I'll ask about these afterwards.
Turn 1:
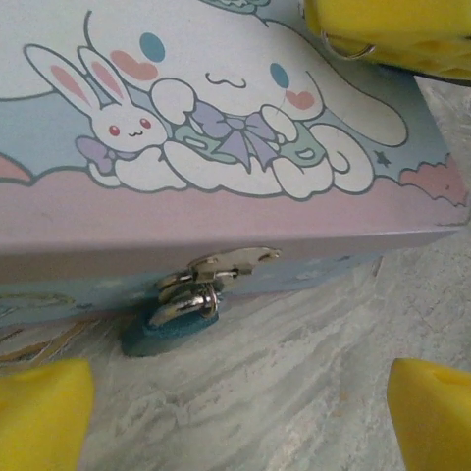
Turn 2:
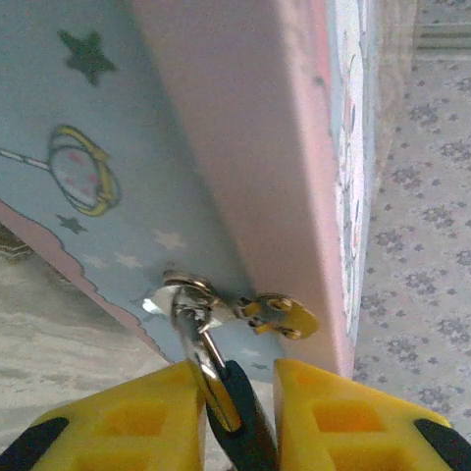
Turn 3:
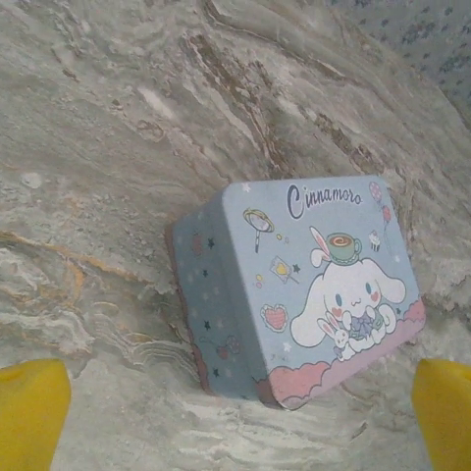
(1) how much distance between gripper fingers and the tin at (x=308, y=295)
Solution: 14.4 centimetres.
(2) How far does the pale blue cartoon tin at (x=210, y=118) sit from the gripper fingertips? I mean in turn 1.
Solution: 6.1 centimetres.
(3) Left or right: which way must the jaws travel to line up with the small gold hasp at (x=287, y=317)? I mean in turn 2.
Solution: Right.
